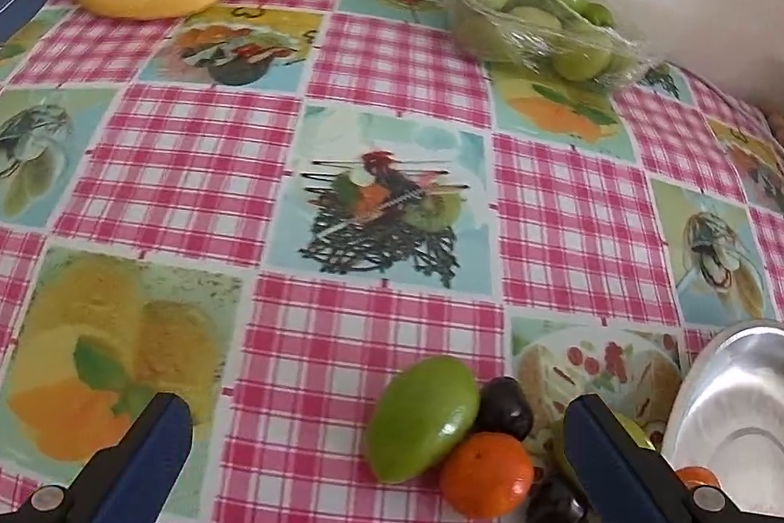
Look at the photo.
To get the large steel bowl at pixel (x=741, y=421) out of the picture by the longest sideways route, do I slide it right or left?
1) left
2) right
1
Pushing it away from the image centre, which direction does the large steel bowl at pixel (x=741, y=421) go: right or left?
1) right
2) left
1
